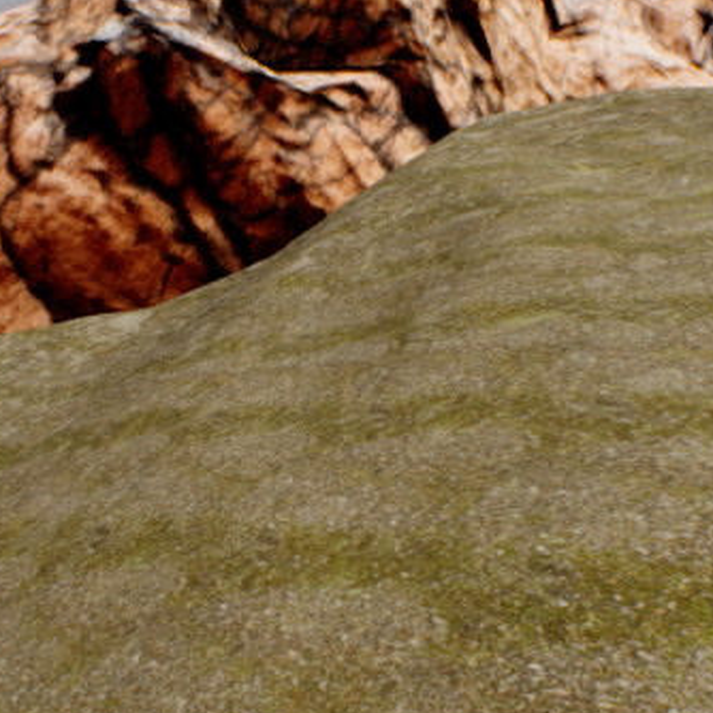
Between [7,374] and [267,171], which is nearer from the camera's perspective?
[7,374]

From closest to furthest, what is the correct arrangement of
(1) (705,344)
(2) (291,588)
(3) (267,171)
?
(2) (291,588)
(1) (705,344)
(3) (267,171)

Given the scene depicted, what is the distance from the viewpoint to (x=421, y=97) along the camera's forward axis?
26561mm

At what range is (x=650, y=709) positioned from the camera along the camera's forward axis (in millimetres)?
4356

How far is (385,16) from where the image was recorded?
26442 millimetres

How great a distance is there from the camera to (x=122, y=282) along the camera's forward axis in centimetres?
2421

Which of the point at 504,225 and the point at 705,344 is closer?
the point at 705,344

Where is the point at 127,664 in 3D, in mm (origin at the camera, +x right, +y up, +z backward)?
(-2210, -2972, -6003)

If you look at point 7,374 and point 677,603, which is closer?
point 677,603

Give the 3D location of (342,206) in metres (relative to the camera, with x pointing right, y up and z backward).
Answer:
(-0.68, 5.04, -24.84)

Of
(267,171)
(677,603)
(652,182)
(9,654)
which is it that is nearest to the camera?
(677,603)

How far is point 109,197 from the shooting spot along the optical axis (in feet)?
78.5

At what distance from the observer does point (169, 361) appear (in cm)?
1581

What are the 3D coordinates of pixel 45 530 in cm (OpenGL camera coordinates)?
(-479, -267, -970)

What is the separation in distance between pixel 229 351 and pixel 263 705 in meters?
10.2

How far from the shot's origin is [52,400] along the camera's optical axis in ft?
58.8

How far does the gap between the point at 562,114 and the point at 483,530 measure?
21.8 m

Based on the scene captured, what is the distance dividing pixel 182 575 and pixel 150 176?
19773 mm

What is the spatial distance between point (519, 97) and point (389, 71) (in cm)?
758

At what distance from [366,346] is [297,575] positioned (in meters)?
6.32

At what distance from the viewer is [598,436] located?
25.4ft

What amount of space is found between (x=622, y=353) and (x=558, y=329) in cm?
125

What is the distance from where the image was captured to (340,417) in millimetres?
10093
